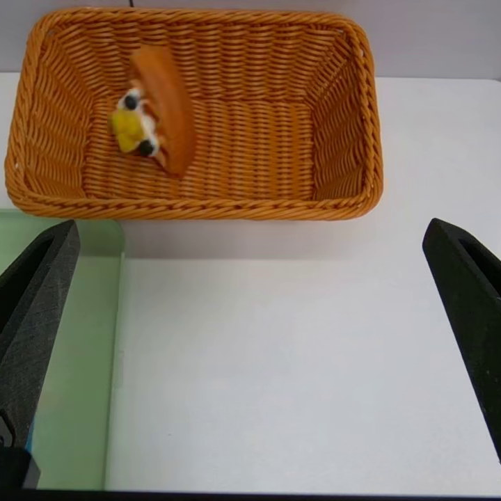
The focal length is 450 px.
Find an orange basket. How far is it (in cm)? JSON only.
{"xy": [277, 67], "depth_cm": 43.2}
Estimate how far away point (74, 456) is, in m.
0.367
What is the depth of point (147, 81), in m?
0.380
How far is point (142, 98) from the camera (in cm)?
38.5
